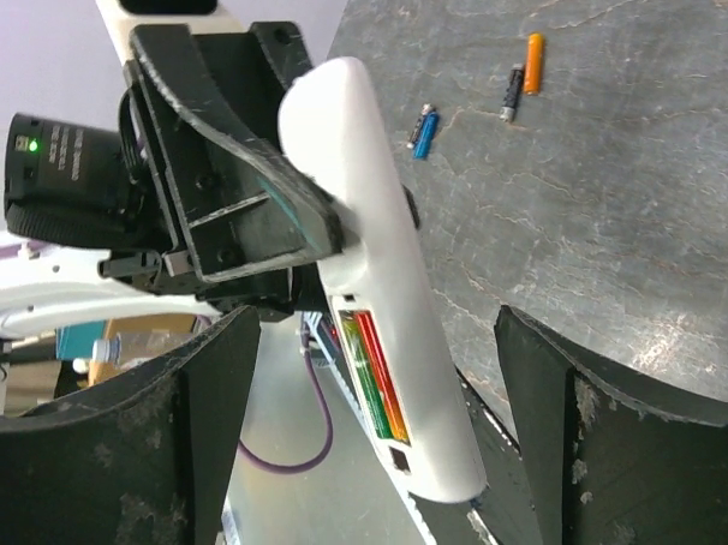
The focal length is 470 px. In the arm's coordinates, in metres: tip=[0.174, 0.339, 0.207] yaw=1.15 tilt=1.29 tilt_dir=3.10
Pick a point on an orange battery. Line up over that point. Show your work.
Orange battery: pixel (532, 79)
Where the gripper would land: (375, 315)
Offset right in the picture ≈ -0.048 m (measured in the arm's xy plane; from this camera angle, the point appears right of the landing spot)
Offset up in the picture ≈ 0.185 m
Picture right, in the arm's axes = (cos(yaw), sin(yaw)) = (cos(1.15), sin(1.15)) = (0.408, 0.913)
Picture up, in the arm's axes = (-sin(yaw), cos(yaw)) = (-0.913, 0.408)
Move = offset right × picture right + offset up × picture up = -0.048 × (0.408, 0.913) + 0.185 × (-0.913, 0.408) = (-0.188, 0.032) m
New position = tip + move = (0.174, 0.339) + (-0.188, 0.032) = (-0.014, 0.371) m
Distance to move = √((-0.188)² + 0.032²) = 0.191 m
Lined up to begin with (within 0.02 m)? 0.191 ≥ 0.02, so no
